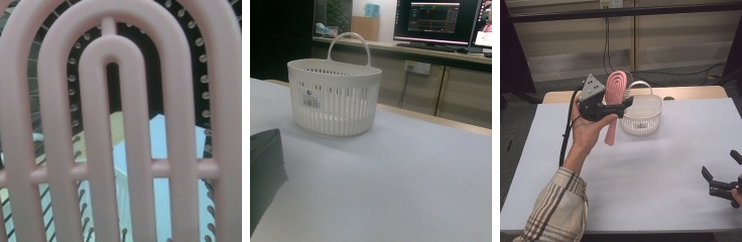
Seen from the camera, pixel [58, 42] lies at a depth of 2.5 inches.
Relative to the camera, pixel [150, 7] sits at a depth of 2.5 inches.
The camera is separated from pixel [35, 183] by 2.6 inches.
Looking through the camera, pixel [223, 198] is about 2.6 inches away.
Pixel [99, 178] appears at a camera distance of 2.5 inches.
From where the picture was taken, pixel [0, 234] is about 2.9 inches away.
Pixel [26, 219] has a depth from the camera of 2.7 inches.
